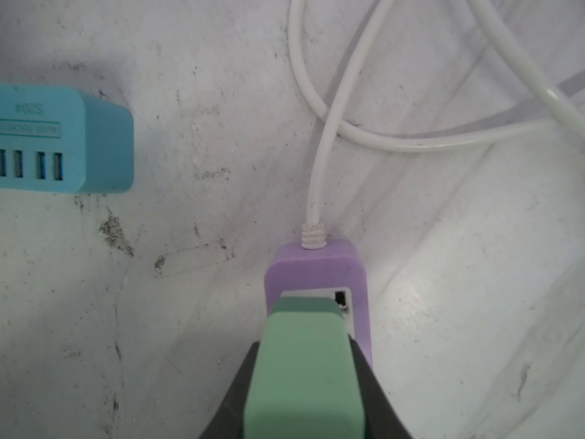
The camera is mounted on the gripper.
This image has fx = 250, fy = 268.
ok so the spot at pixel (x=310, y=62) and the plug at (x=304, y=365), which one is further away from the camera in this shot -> The spot at pixel (x=310, y=62).
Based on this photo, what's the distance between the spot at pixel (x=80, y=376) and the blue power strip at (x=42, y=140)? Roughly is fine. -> ~15 cm.
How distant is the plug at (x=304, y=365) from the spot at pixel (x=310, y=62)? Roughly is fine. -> ~14 cm.
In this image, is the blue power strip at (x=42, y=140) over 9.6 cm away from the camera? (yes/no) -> Yes.
